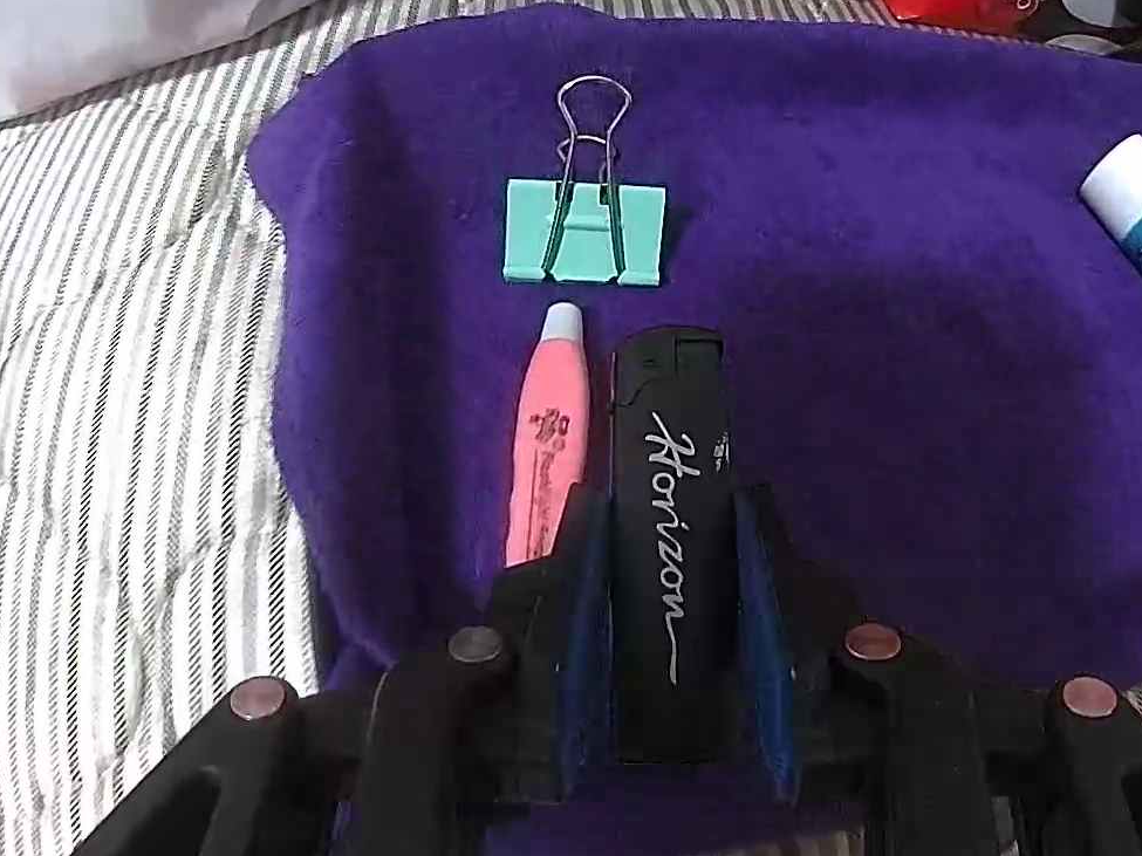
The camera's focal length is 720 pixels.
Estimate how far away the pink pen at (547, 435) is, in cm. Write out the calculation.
True size ≈ 1.6 cm
Edges: (516, 432), (587, 439)
Size in the image = √((587 - 516)² + (439 - 432)²) = 71 px
Depth = focal length × true size / size in the image = 720 × 1.6 / 71 = 16.2 cm
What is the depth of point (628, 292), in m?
0.193
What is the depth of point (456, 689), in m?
0.067
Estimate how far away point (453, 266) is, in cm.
18.8
